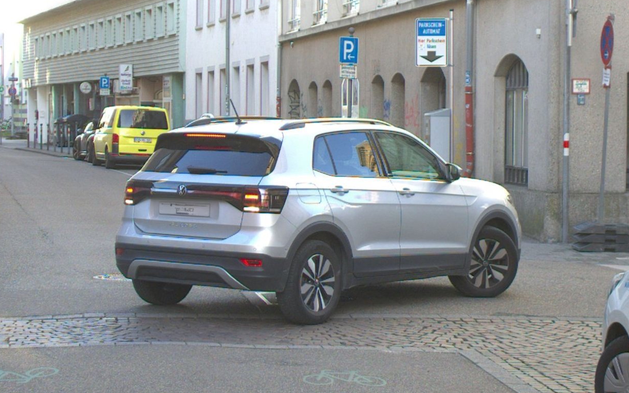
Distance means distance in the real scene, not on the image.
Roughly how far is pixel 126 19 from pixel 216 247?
59.4m

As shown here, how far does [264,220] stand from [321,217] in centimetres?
45

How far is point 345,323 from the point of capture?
538 inches

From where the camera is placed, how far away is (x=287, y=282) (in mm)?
13262

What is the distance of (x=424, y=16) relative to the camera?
31360mm

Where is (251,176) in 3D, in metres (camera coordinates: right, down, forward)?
(-0.48, -0.15, 13.33)

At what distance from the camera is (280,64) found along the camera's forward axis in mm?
47371

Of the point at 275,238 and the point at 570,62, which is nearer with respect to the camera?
the point at 275,238

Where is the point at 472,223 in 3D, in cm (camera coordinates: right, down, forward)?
(134, 23, 1496)

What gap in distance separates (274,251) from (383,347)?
1161 millimetres

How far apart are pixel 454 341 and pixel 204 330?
1.88 meters

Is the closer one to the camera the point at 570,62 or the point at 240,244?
the point at 240,244

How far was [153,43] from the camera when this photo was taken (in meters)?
66.5

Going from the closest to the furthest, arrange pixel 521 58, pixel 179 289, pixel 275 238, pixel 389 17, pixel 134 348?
1. pixel 134 348
2. pixel 275 238
3. pixel 179 289
4. pixel 521 58
5. pixel 389 17

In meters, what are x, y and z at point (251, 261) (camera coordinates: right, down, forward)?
(-0.48, 0.49, 13.25)

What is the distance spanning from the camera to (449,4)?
29.6m

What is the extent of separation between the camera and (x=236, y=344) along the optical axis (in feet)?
41.0

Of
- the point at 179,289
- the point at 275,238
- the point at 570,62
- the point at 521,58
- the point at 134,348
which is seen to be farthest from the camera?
the point at 521,58

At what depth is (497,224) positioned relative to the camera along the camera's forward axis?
1547cm

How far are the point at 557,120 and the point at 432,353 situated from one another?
39.5 ft

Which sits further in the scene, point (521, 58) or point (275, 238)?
point (521, 58)

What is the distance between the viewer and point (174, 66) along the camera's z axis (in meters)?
63.0

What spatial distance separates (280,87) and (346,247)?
33979 mm
